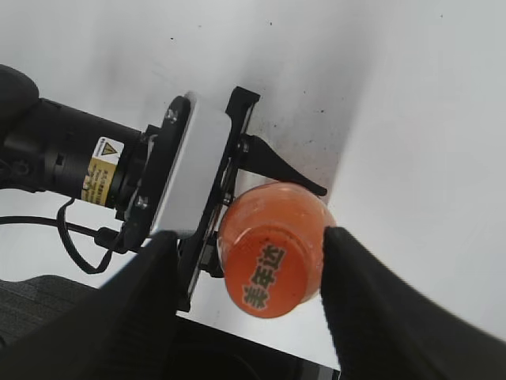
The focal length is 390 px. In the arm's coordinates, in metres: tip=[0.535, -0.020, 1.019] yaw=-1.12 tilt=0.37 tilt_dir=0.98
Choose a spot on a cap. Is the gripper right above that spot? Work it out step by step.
Cap: pixel (273, 276)
Where the gripper would land: (266, 229)
Gap right in the picture: about 0.003 m
Gap up in the picture: about -0.019 m
Picture right, in the arm's axes = (cos(yaw), sin(yaw)) = (cos(-1.12), sin(-1.12)) = (0.436, -0.900)
Picture up, in the arm's axes = (-sin(yaw), cos(yaw)) = (0.900, 0.436)
Move = gap right * picture right + gap up * picture up = 0.003 * (0.436, -0.900) + (-0.019) * (0.900, 0.436) = (-0.016, -0.011) m
Target = tip + move = (0.535, -0.020) + (-0.016, -0.011) = (0.519, -0.031) m
Distance to move = sqrt((-0.016)^2 + (-0.011)^2) = 0.019 m
Lined up (within 0.02 m)? 0.019 < 0.02, so yes
